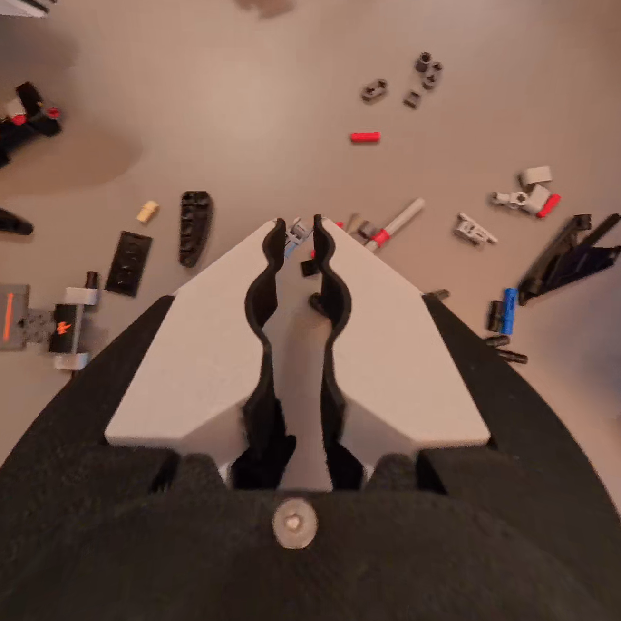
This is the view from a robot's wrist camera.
the spot at (217, 420) distance to camera: 2.7 inches
the spot at (107, 23) to the spot at (427, 189) straight line: 8.1 inches
camera range to the spot at (62, 323): 6.9 inches
farther from viewpoint the spot at (427, 189) vs the spot at (470, 507): the spot at (427, 189)
the spot at (107, 23) camera range: 7.6 inches
the spot at (120, 177) observed depth: 7.7 inches
